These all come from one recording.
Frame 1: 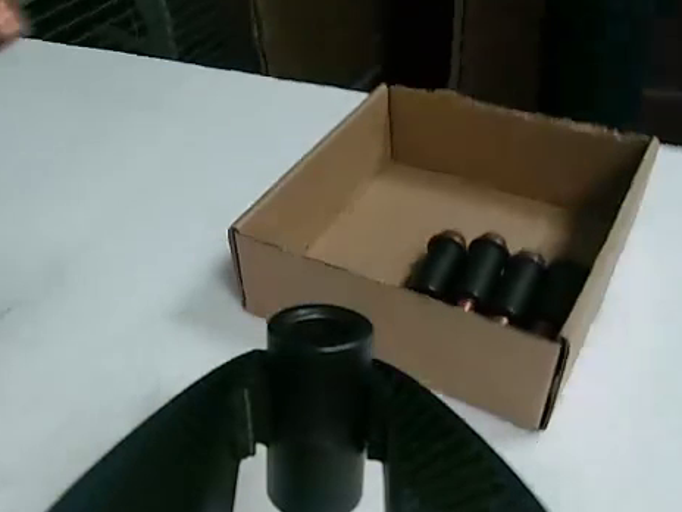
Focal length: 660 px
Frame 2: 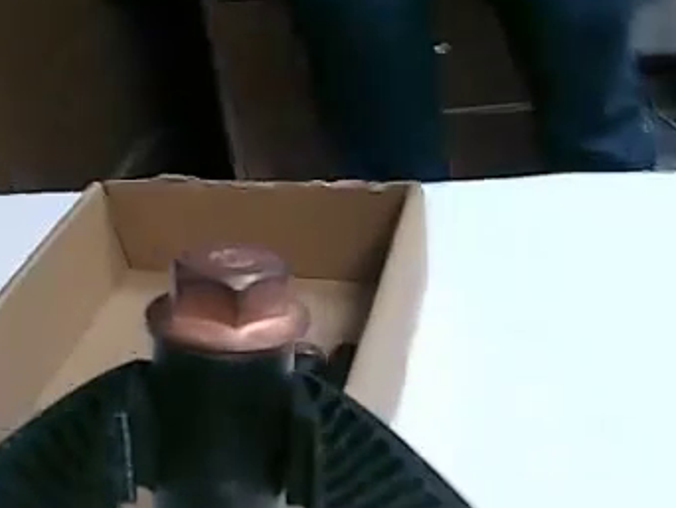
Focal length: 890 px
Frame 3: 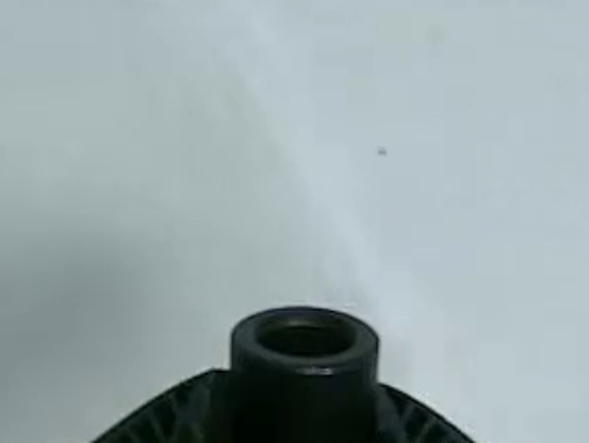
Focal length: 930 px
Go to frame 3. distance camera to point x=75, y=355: 20 cm.
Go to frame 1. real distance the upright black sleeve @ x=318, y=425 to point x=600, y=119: 87 cm.
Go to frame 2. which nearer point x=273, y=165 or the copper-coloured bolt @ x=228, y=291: The copper-coloured bolt @ x=228, y=291.
